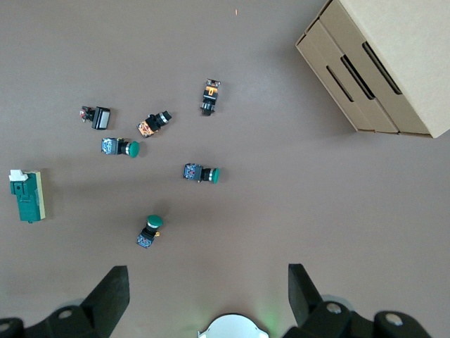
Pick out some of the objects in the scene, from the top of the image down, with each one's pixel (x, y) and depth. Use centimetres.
beige drawer cabinet: [385, 64], 36.3 cm
small blue robot: [192, 171], 62.6 cm
teal plastic box: [27, 187], 63.3 cm
small blue robot: [145, 239], 65.9 cm

